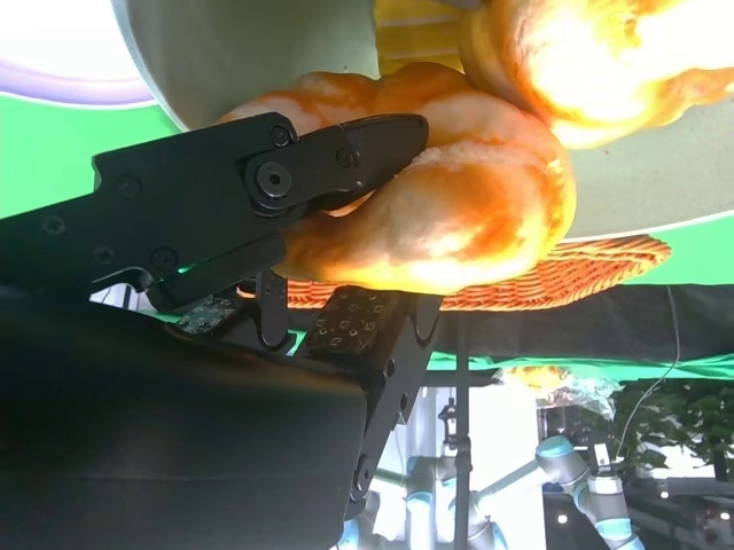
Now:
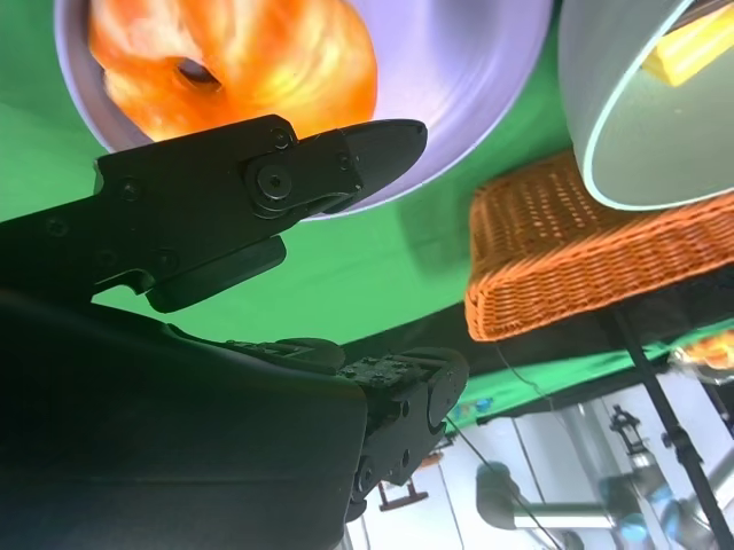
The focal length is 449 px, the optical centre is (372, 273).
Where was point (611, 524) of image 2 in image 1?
[404, 495]
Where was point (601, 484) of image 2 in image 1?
[410, 460]
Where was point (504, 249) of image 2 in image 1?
hidden
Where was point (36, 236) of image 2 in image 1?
on the gripper
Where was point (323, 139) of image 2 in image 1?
on the gripper
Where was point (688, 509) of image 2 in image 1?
[474, 499]
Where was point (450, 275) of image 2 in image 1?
hidden
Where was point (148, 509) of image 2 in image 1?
on the gripper
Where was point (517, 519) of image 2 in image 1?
hidden
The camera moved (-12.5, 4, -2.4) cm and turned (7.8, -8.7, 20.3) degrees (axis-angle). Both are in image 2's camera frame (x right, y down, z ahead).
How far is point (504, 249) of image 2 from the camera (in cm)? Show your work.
In image 1: hidden, so can't triangulate
Depth by eye ≈ 30.5 cm
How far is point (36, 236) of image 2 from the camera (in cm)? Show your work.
In image 1: it moves with the camera, so can't triangulate
Depth by eye ≈ 6.3 cm
